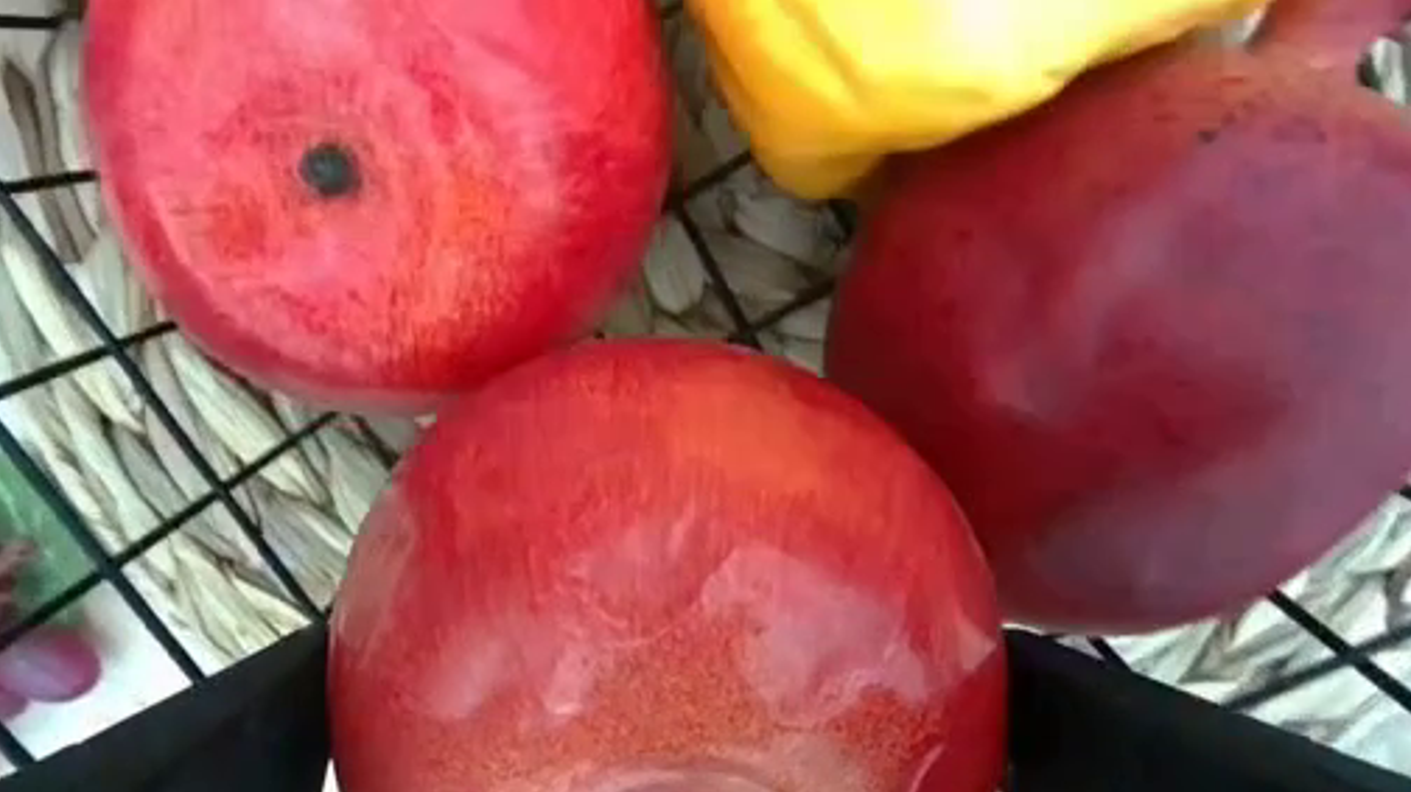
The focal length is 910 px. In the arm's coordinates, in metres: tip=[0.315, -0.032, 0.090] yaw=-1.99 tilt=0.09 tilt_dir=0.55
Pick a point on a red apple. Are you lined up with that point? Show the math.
Red apple: pixel (662, 670)
Where the gripper would land: (674, 662)
Offset right in the image ≈ -0.002 m
Offset up in the image ≈ 0.014 m
Image right, in the arm's axes = (cos(yaw), sin(yaw)) = (cos(-1.99), sin(-1.99)) = (-0.407, -0.913)
Image up, in the arm's axes = (-sin(yaw), cos(yaw)) = (0.913, -0.407)
Move = offset right × image right + offset up × image up = -0.002 × (-0.407, -0.913) + 0.014 × (0.913, -0.407) = (0.014, -0.004) m
New position = tip + move = (0.315, -0.032) + (0.014, -0.004) = (0.329, -0.036) m
Distance to move = √(0.014² + (-0.004)²) = 0.015 m
Lined up (within 0.02 m)? 0.015 < 0.02, so yes
